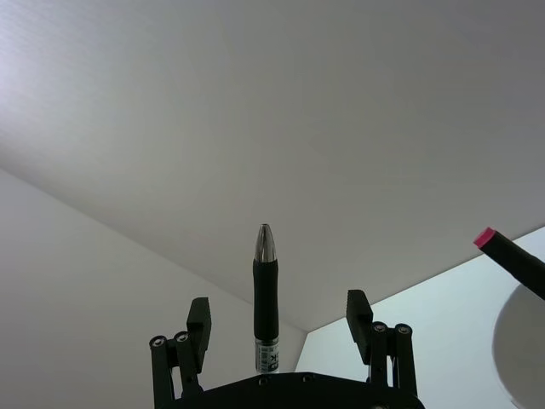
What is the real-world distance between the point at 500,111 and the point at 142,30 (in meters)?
0.341

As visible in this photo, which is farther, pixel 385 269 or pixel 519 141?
pixel 385 269

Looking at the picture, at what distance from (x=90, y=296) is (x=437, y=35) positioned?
751mm

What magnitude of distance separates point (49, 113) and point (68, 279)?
0.370 meters

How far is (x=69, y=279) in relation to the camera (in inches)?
27.71

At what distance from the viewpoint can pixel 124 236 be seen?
0.772m

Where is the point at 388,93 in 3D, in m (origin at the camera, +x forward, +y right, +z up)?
(0.303, 0.108, 0.101)

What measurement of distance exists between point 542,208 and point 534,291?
208 mm

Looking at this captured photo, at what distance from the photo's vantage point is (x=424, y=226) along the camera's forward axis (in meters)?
0.426

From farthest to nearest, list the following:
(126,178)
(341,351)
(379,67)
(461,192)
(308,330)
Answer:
(308,330)
(341,351)
(126,178)
(461,192)
(379,67)

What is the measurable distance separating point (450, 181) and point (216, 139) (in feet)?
0.907

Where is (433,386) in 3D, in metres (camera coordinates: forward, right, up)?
(0.409, 0.201, -0.224)

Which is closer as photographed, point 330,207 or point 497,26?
point 497,26

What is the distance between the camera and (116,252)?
0.750 metres

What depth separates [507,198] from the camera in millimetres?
352

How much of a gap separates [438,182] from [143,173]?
0.429m

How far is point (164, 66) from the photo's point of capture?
0.360m

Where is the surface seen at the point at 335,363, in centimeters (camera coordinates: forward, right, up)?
(64.7, 12.7, -30.8)

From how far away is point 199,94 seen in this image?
0.376 m

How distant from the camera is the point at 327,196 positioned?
44.2cm

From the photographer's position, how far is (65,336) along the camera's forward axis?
667 millimetres

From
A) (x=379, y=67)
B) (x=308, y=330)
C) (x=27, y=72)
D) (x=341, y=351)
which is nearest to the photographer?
(x=379, y=67)

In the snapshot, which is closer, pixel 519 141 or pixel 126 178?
pixel 519 141
